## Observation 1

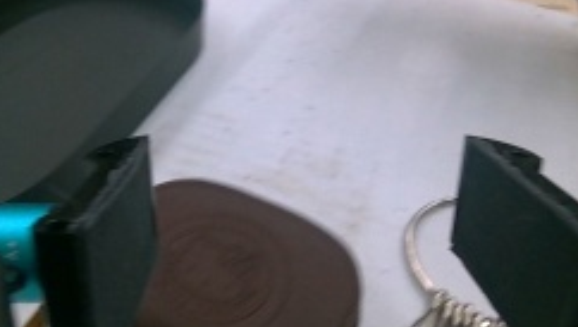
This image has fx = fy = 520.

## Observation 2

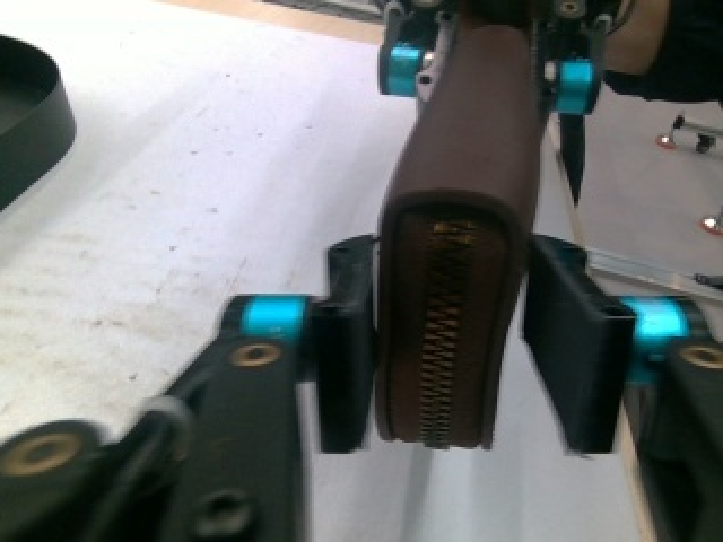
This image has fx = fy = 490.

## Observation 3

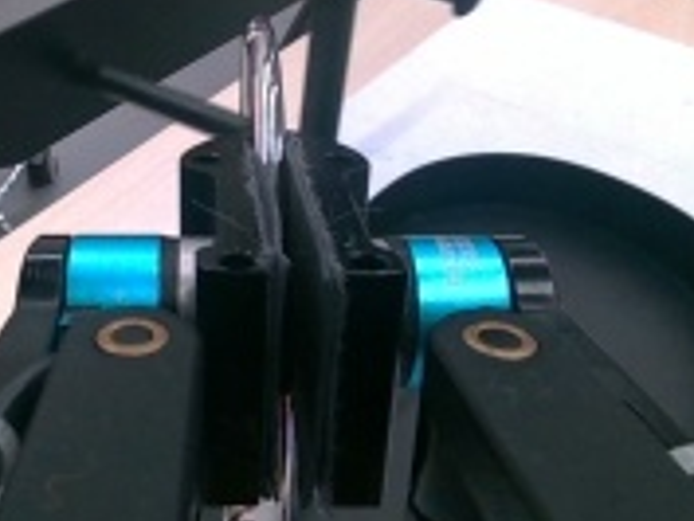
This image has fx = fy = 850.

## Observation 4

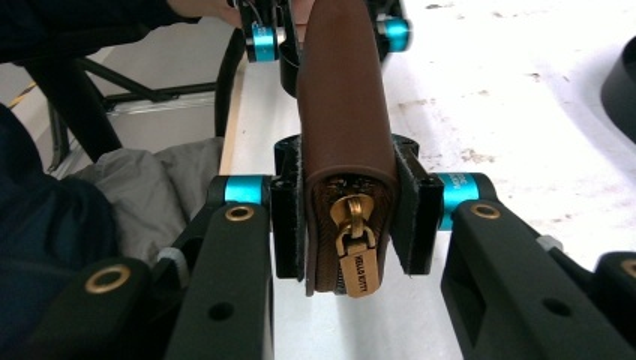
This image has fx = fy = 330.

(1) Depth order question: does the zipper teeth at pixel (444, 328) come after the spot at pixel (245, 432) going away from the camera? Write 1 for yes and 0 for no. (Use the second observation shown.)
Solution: 1
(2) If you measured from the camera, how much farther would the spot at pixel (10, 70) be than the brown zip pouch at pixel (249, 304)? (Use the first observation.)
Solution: Looks like 12.9 cm.
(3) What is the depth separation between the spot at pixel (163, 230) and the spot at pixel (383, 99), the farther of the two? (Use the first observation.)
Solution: 14.5 cm farther.
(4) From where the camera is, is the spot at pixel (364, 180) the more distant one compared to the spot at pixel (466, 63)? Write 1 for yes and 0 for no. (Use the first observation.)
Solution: 0
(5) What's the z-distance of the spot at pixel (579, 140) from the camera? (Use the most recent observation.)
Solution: I'd say 22.0 cm.
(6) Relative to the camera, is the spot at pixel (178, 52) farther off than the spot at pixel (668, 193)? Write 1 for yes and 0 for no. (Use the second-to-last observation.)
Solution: 0
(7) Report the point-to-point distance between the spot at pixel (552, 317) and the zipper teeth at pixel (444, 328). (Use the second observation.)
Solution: ~2.0 cm
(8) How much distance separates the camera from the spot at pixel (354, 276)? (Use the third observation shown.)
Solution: Maybe 8.2 cm.
